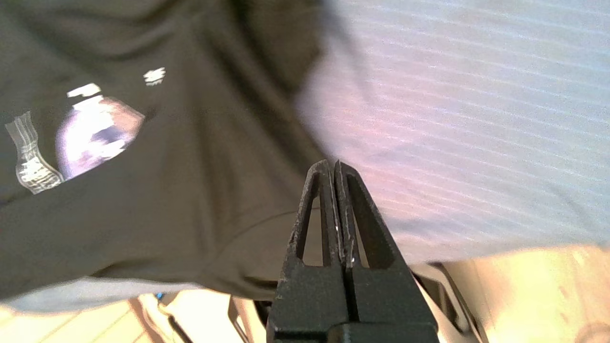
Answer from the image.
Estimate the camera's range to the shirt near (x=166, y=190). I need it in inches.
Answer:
8.6
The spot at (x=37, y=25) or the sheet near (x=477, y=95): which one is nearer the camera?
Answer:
sheet near (x=477, y=95)
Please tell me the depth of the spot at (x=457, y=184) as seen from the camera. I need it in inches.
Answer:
7.0
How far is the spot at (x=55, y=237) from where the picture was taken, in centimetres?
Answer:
27.5
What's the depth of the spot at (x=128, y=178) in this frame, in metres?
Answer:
0.230
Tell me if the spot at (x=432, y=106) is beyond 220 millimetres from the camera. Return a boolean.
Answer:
False
